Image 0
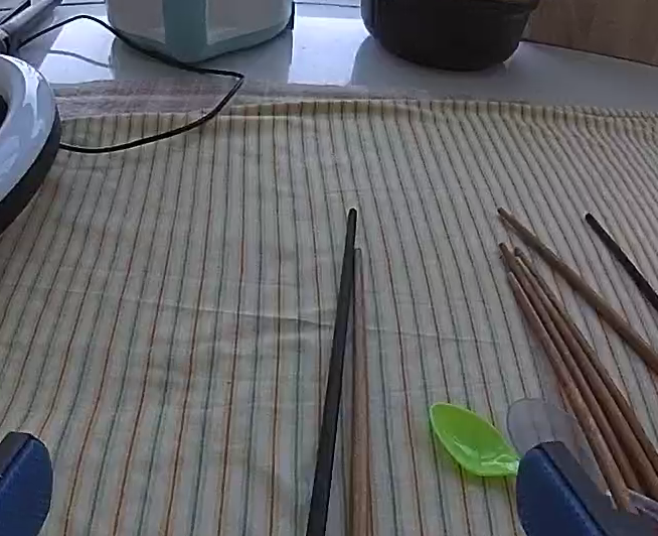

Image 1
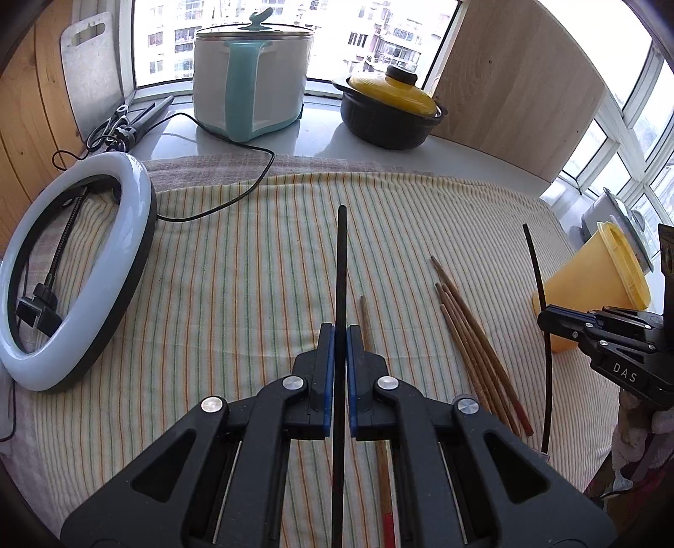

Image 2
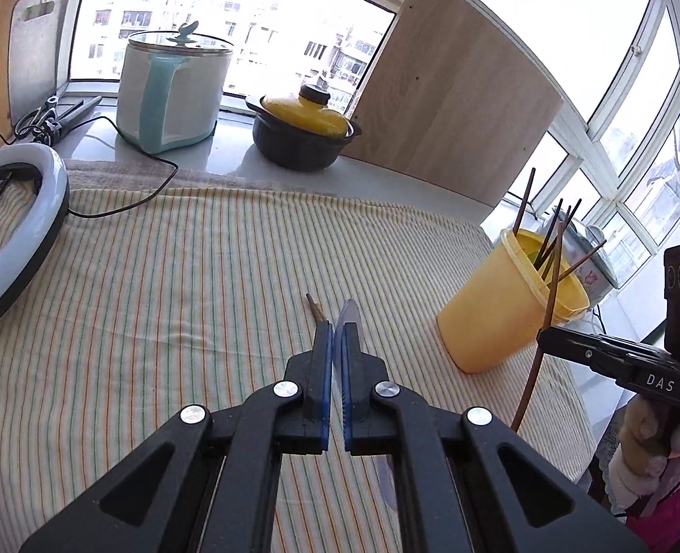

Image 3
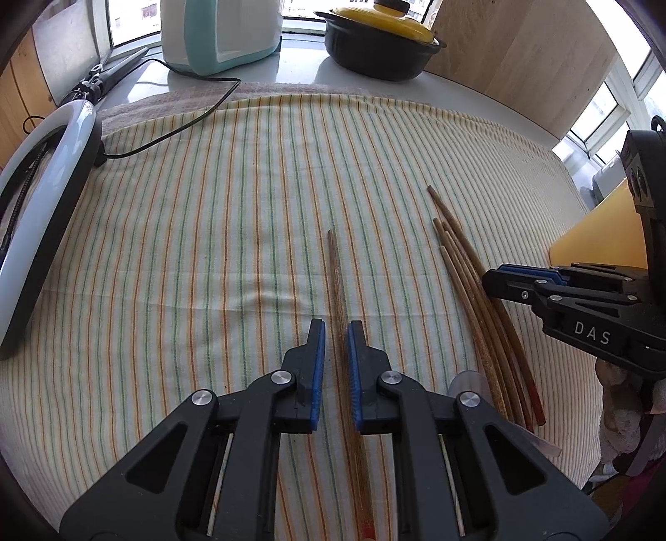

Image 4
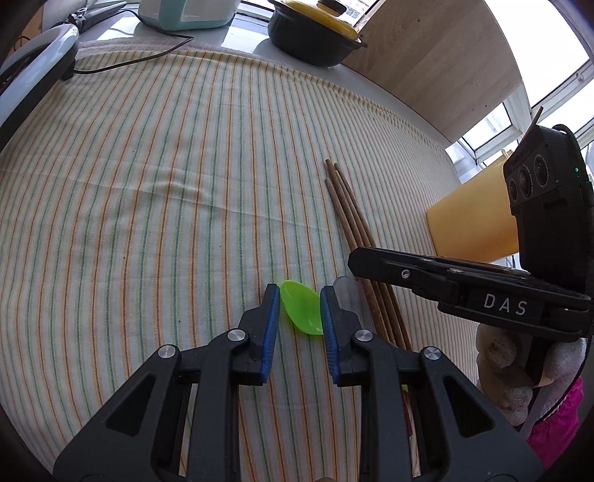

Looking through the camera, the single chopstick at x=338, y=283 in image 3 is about 6 inches away.
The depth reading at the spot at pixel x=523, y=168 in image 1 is 21 inches.
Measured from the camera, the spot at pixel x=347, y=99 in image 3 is 8 inches away.
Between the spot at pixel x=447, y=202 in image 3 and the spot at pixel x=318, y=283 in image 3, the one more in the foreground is the spot at pixel x=318, y=283 in image 3.
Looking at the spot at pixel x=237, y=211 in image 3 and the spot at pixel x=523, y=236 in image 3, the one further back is the spot at pixel x=523, y=236 in image 3.
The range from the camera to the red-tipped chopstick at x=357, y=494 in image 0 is 9 inches.
